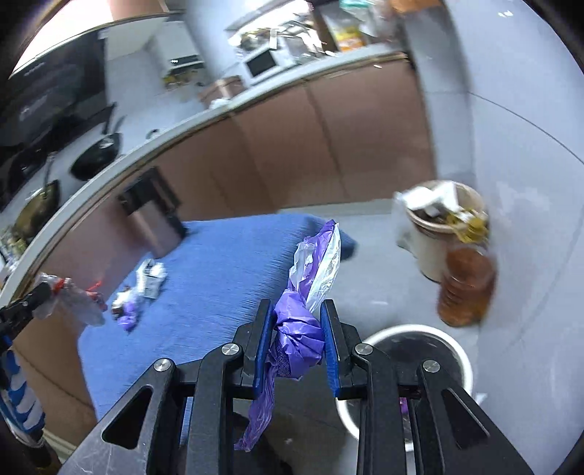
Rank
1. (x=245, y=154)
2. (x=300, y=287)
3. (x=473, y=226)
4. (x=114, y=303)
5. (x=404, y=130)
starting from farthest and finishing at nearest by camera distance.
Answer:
(x=245, y=154)
(x=404, y=130)
(x=114, y=303)
(x=473, y=226)
(x=300, y=287)

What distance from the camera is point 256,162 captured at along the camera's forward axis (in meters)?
1.192

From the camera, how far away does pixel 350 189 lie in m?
1.085

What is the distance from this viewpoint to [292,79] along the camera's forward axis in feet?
2.555

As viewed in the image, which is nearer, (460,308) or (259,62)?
(460,308)

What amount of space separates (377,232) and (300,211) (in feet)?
1.576

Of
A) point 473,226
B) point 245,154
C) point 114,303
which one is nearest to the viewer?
point 473,226

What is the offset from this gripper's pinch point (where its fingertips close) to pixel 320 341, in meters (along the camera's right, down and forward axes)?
(0.010, 0.007, -0.030)

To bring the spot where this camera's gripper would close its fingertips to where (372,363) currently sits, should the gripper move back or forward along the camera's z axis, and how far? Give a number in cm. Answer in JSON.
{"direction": "back", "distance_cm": 5.8}

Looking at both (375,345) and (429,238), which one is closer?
(375,345)

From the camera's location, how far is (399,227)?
0.859 m

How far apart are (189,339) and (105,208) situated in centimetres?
61.8

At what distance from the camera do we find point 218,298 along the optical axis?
349mm

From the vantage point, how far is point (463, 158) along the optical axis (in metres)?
0.581

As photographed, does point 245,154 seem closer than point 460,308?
No

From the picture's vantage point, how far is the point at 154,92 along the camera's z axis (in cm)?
106.6

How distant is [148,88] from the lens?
101.0cm

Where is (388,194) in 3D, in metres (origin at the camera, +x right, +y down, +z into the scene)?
(0.450, -0.264, 1.012)

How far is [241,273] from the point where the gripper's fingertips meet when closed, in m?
0.266

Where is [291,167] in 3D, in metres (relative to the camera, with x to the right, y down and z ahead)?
(-0.029, -0.425, 1.134)

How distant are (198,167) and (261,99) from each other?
44.9 centimetres

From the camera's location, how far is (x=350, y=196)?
1.116m

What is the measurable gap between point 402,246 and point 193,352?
2.915ft

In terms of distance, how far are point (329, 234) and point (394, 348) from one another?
39.7 cm

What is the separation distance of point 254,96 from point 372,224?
0.880m

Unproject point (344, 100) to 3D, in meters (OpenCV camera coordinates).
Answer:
(0.200, -0.619, 0.781)

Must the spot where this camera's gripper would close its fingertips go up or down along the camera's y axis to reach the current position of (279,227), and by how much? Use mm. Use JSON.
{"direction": "up", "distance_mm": 80}
